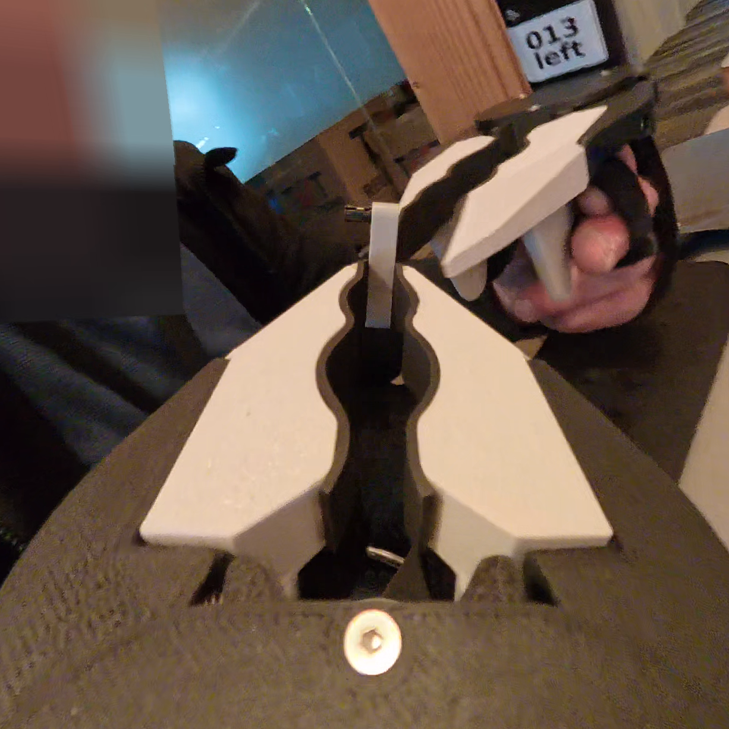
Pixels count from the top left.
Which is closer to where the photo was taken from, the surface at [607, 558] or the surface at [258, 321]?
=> the surface at [607, 558]
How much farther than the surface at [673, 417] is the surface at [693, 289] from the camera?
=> 4.6 cm
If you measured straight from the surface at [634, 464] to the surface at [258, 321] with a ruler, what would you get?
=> 35.6 cm
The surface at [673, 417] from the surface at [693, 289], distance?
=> 9.5 cm
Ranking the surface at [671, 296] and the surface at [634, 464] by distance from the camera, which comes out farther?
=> the surface at [671, 296]
